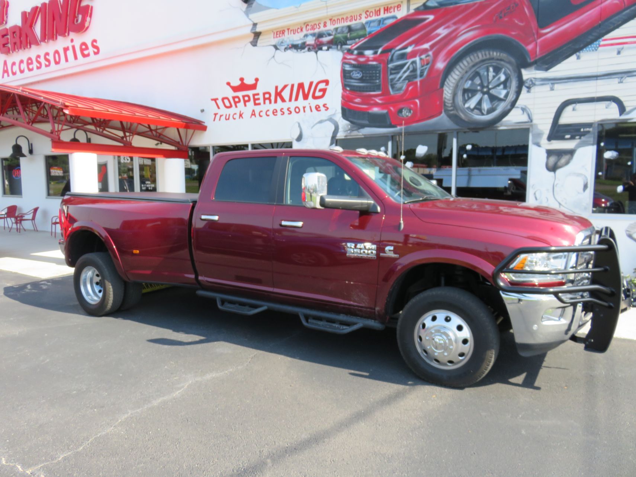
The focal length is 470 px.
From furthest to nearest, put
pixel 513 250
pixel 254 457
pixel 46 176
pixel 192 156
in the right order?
pixel 46 176 → pixel 192 156 → pixel 513 250 → pixel 254 457

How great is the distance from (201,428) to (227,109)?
31.8ft

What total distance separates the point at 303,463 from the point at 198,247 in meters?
2.79

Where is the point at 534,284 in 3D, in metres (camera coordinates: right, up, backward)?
(1.58, -0.34, -3.42)

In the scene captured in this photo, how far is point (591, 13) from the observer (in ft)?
24.2

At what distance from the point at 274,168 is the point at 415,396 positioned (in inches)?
100

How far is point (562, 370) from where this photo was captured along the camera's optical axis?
4.17m

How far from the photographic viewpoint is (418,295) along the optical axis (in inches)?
153

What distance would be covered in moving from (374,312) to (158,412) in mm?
1907

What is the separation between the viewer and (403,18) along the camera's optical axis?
9016mm

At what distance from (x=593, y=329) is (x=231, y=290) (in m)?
3.35

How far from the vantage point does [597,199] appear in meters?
7.55

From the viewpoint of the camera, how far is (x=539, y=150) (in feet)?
25.9

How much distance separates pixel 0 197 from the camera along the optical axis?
661 inches

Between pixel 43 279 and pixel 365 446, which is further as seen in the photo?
pixel 43 279

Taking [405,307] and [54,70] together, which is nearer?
[405,307]

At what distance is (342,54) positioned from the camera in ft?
32.1

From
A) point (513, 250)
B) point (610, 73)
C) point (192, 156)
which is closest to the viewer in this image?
point (513, 250)

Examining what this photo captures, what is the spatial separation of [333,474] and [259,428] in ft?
2.28

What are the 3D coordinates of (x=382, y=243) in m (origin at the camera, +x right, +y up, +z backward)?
(0.55, -0.04, -3.95)

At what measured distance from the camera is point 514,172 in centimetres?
823

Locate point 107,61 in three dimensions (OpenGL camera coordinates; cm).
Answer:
(-610, 512, -1354)

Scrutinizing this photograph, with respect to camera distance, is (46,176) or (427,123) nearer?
(427,123)
